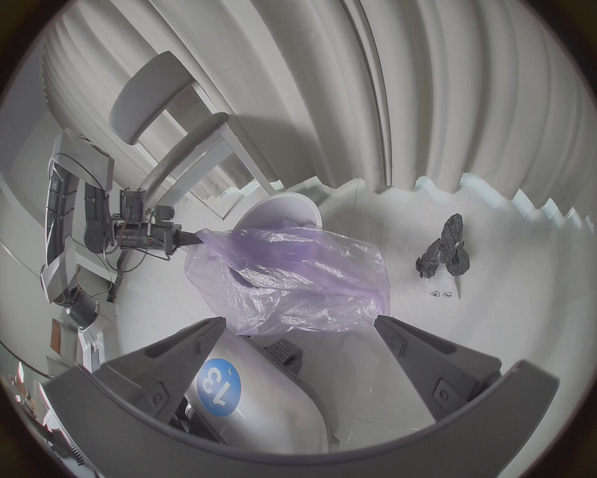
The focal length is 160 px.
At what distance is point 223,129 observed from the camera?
0.977 ft

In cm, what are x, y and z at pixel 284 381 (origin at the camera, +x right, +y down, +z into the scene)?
(-2.2, 21.1, 19.1)

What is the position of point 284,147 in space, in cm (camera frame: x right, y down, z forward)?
(-5.5, -35.3, 56.4)

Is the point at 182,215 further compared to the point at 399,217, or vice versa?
the point at 182,215

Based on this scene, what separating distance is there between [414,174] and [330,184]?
1.003 feet

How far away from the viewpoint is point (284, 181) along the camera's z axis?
698 mm

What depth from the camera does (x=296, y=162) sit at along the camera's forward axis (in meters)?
0.627

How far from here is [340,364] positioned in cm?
33.3

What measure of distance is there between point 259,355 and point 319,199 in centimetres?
57.9

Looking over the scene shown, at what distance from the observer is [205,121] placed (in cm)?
28.4

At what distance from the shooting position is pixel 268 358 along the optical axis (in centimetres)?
23.1

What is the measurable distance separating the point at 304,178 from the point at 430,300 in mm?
652

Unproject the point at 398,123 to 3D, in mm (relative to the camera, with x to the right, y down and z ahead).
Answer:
(251, -291, 310)

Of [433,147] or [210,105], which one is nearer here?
[433,147]

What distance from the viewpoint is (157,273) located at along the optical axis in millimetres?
941

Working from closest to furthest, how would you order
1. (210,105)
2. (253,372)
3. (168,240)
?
(253,372)
(168,240)
(210,105)

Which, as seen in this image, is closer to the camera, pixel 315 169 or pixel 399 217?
pixel 399 217

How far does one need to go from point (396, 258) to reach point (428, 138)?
36.9 cm

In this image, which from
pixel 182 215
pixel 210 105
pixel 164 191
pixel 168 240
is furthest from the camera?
pixel 182 215

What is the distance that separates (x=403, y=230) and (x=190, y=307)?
3.032 feet

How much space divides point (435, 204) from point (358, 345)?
50.2cm

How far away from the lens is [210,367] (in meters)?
0.202

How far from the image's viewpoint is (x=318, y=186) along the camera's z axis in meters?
0.701
